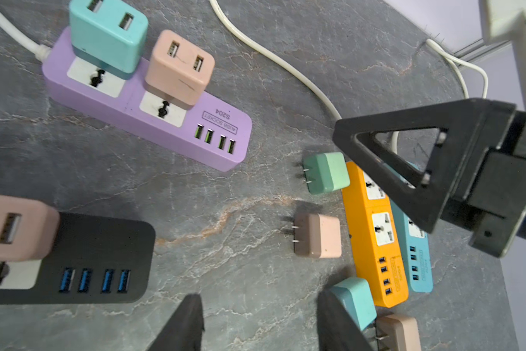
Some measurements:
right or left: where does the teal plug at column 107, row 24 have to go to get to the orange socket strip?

right

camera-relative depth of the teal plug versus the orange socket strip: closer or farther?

closer

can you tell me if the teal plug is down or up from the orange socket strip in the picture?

up

